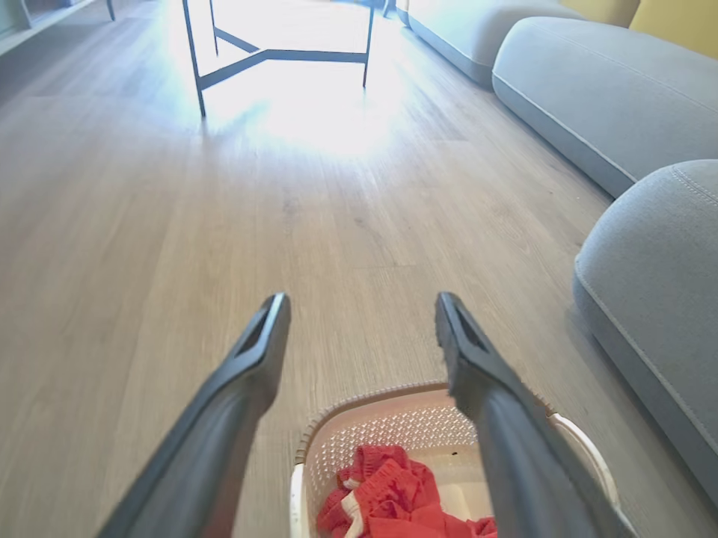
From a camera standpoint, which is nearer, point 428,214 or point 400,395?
point 400,395

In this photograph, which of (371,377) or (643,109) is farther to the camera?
(643,109)

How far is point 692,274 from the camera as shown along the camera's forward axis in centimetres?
44.1

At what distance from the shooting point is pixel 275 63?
5.379 ft

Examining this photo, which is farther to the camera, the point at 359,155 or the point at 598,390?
the point at 359,155

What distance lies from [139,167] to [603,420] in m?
1.160

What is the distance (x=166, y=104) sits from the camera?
4.093ft

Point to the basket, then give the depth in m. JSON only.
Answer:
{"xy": [378, 406], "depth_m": 0.417}

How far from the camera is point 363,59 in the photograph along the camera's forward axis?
4.787ft

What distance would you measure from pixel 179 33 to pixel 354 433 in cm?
218.1

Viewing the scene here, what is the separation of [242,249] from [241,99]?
82.6 centimetres

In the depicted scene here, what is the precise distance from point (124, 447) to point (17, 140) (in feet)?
3.350

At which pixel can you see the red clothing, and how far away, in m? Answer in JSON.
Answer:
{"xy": [385, 496], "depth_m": 0.384}

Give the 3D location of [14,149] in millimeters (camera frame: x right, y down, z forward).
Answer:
(-930, -324, 983)

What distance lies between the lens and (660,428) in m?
0.561

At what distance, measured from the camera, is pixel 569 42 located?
1.118 meters

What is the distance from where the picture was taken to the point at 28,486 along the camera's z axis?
0.453 metres

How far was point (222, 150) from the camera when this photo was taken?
1064 mm

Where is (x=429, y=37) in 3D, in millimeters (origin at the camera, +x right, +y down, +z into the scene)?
(412, -1366, 2083)
